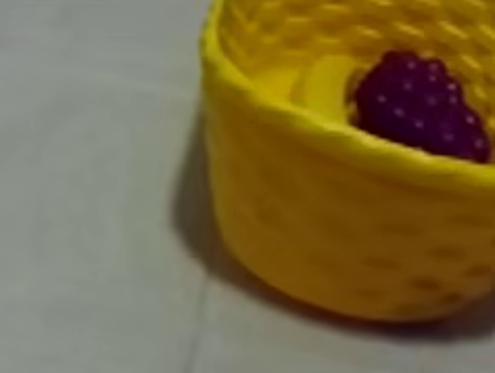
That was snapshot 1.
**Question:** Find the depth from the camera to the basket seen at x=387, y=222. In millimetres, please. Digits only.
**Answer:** 308

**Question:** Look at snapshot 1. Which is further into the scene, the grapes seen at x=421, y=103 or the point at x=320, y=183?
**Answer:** grapes seen at x=421, y=103

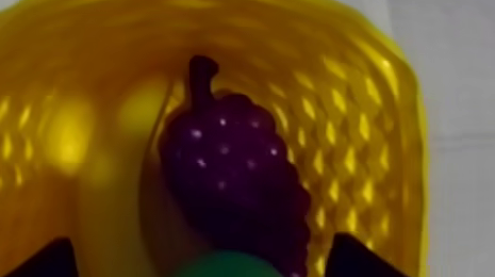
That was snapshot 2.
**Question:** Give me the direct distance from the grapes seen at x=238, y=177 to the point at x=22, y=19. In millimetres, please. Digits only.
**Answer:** 115

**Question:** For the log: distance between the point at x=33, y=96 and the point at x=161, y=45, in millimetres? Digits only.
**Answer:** 61

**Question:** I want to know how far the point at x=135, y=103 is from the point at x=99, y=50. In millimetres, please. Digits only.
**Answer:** 43

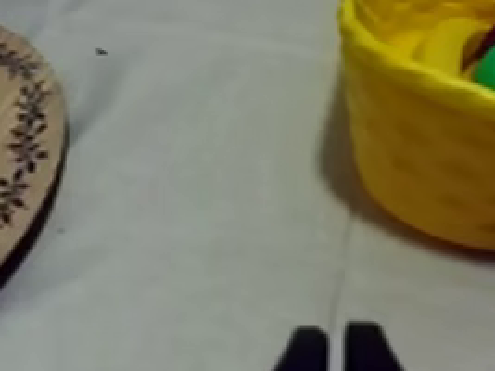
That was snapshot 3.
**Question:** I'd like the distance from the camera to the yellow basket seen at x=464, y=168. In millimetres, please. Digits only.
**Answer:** 304

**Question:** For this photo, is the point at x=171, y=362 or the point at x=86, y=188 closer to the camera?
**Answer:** point at x=171, y=362

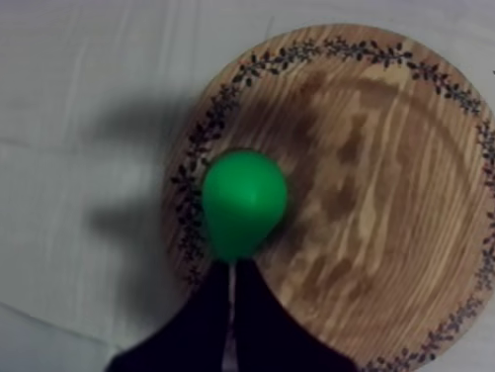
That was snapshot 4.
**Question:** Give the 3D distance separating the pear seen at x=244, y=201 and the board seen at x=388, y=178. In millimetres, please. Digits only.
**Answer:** 127

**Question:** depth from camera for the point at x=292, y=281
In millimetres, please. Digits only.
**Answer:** 305

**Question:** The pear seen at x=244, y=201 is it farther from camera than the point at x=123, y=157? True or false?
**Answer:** false

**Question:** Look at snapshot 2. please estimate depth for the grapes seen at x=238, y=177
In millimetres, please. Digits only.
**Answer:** 190

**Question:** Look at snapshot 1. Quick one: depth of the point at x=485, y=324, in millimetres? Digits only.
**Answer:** 376

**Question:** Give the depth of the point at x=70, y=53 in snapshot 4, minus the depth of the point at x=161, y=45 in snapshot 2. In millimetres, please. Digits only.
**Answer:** 138

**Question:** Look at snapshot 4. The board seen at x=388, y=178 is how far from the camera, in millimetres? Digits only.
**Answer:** 300

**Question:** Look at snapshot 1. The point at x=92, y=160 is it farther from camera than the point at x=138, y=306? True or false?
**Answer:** true

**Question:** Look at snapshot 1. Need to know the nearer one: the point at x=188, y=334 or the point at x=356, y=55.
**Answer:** point at x=188, y=334

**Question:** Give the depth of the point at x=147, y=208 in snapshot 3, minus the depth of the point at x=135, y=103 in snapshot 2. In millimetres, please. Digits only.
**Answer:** 169

